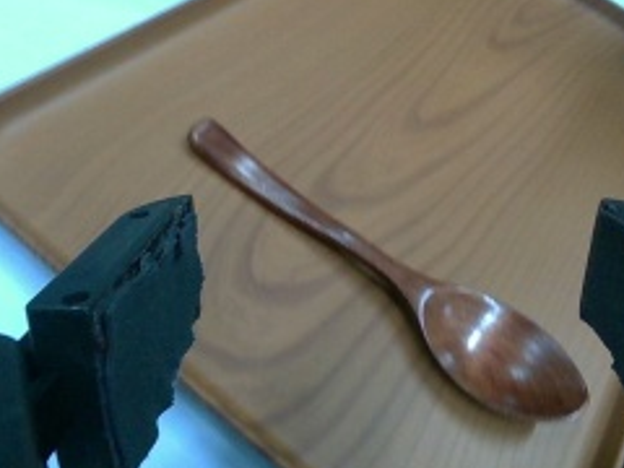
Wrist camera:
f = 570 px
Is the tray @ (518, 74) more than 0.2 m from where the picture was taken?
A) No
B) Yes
B
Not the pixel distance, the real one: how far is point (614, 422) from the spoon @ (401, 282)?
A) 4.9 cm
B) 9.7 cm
B
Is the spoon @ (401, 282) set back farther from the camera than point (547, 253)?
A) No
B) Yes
A
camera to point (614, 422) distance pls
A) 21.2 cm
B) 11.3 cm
A
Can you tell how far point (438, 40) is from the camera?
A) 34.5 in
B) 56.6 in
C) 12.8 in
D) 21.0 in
C
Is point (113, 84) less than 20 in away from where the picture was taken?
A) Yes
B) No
A
